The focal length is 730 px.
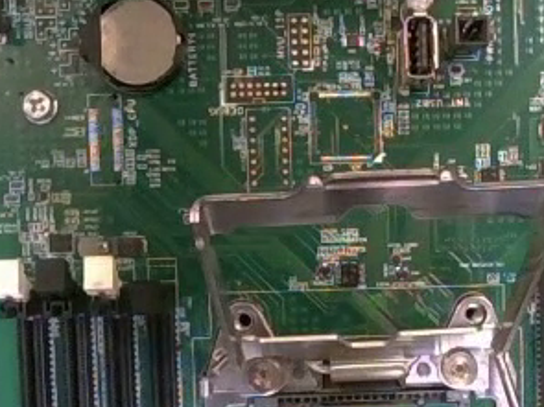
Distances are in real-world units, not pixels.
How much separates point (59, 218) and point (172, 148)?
0.106 feet

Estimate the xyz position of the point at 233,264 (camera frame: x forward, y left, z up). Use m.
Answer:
(0.178, 0.009, -0.015)

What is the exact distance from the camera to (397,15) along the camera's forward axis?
180mm

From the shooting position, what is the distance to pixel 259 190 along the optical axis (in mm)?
178

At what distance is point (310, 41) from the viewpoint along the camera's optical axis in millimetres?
180

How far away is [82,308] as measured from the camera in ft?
0.553

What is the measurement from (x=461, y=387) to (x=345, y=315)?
33 mm

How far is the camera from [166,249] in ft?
0.587

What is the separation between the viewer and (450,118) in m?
0.177

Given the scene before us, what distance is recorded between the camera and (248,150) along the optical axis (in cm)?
17.9

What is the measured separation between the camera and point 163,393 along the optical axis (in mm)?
174

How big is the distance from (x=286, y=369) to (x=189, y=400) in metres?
0.026

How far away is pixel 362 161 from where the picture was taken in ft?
0.584

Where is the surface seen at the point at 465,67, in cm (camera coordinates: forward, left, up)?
(17.8, -4.7, 3.3)

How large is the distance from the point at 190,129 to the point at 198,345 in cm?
5.2

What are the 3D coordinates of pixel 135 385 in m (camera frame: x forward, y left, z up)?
(0.174, 0.033, -0.044)

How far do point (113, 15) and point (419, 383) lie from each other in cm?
11.3

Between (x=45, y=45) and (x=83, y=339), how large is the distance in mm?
71
